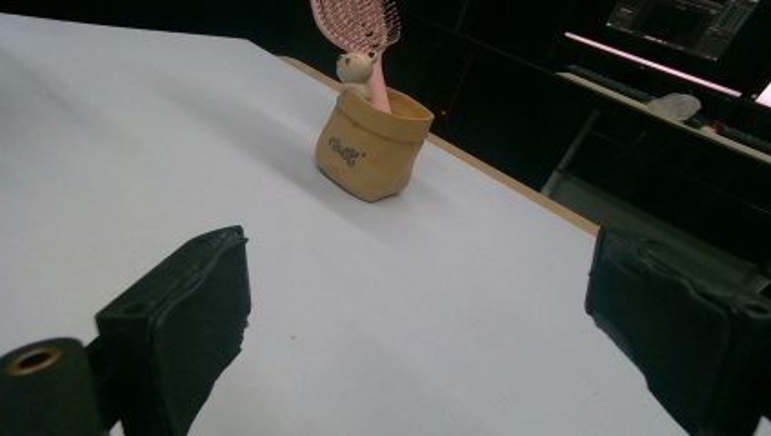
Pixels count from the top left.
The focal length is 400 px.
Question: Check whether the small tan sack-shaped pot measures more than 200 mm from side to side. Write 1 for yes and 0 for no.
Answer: 0

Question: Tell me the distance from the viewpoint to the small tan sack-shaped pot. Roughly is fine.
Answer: Estimated at 300 mm.

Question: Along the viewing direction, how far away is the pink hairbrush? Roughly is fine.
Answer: Somewhere near 322 mm.

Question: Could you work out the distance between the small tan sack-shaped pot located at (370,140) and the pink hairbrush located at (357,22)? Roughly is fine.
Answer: Around 104 mm, point to point.

